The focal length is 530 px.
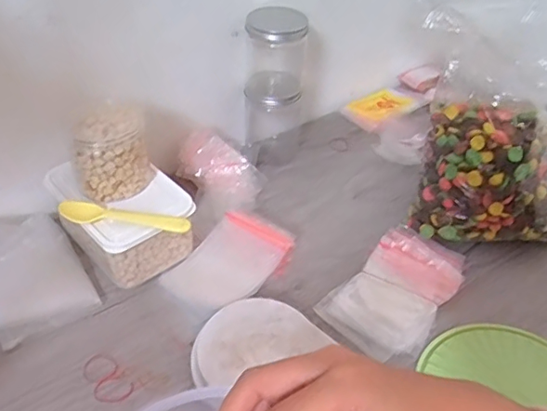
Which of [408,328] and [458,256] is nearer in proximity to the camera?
[408,328]

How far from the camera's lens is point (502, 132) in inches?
26.15

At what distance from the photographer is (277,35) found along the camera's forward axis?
76.1 centimetres

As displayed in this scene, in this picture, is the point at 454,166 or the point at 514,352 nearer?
the point at 514,352

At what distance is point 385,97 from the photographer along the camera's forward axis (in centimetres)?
105.8

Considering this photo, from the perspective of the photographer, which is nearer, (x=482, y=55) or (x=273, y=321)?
(x=273, y=321)

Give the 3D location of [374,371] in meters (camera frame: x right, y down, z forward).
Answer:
(0.046, 0.075, 0.238)

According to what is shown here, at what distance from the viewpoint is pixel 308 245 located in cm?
76.6

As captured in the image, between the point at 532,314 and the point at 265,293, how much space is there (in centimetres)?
34.6

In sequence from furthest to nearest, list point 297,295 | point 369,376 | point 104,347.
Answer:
point 297,295
point 104,347
point 369,376

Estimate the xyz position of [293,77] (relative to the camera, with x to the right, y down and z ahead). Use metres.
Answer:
(0.031, -0.204, 0.841)

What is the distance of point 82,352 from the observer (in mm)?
608

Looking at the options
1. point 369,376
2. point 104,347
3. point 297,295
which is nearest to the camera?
point 369,376

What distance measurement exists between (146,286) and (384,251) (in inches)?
12.87

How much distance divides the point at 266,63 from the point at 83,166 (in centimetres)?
34.2

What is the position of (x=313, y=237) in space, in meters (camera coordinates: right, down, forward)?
(0.059, 0.048, 0.781)

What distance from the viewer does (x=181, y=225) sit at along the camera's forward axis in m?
0.620

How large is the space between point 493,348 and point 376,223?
0.242m

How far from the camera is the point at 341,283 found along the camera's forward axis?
691mm

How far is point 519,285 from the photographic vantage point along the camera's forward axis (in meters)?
0.706

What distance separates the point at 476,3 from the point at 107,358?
69.5cm

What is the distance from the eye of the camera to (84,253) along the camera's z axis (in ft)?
2.352

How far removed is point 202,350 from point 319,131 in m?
0.496
